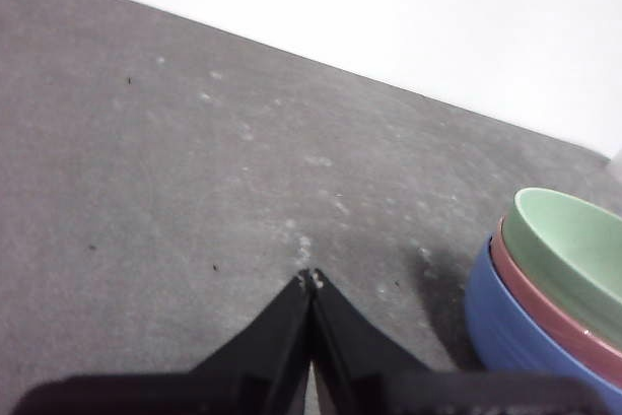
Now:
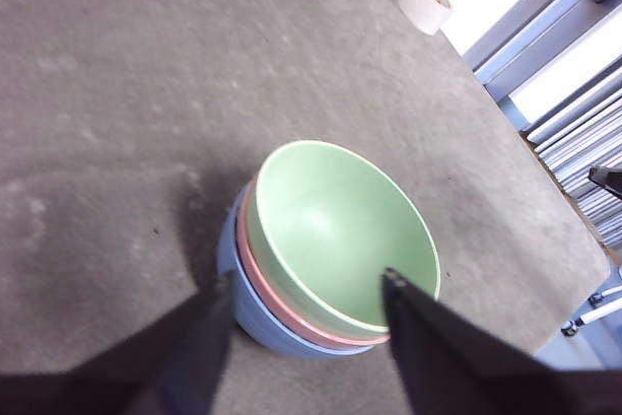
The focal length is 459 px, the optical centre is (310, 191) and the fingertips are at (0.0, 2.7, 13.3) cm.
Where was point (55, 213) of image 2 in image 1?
[317, 249]
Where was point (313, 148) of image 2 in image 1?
[571, 202]
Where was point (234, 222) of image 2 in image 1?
[489, 251]
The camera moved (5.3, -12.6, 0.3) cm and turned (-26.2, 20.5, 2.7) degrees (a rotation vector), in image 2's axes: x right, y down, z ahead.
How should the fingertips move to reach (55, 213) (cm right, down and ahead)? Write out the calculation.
In image 1: (317, 249)
Lens distortion: small
With the camera's turn undone = (317, 249) rotated by (26.2, -20.5, -2.7) degrees = (137, 31)
Parallax in y = 31 − 213 = -182 px
Pixels from centre = 31 − 191 = -160 px
Depth = (focal length × move down − pixels from centre × move ahead) / parallax = (459 × (-12.6) − (-160) × 0.3) / (-182) = (-5783.4 − (-48)) / (-182) = -5735.4 / (-182) = 31.5 cm
Right of the camera ≈ -17.3 cm
Down from the camera ≈ 1.5 cm
From the fingertips = (right, down, depth) − fingertips = (-17.3, 1.5, 31.5) − (0.0, 2.7, 13.3) = (-17.3, -1.2, 18.2) cm
Between the fingers? no
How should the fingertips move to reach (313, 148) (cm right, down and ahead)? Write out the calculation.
In image 1: (571, 202)
Lens distortion: small
With the camera's turn undone = (571, 202) rotated by (26.2, -20.5, -2.7) degrees = (392, -19)
Parallax in y = -19 − 148 = -167 px
Pixels from centre = -19 − 191 = -210 px
Depth = (focal length × move down − pixels from centre × move ahead) / parallax = (459 × (-12.6) − (-210) × 0.3) / (-167) = (-5783.4 − (-63)) / (-167) = -5720.4 / (-167) = 34.3 cm
Right of the camera = (x − centre x) × depth / focal length = (313 − 310) × 34.3 / 459 = 0.2 cm
Down from the camera = (y − centre y) × depth / focal length = (148 − 191) × 34.3 / 459 = -3.2 cm
From the fingertips = (right, down, depth) − fingertips = (0.2, -3.2, 34.3) − (0.0, 2.7, 13.3) = (0.2, -5.9, 21.0) cm
Between the fingers? no
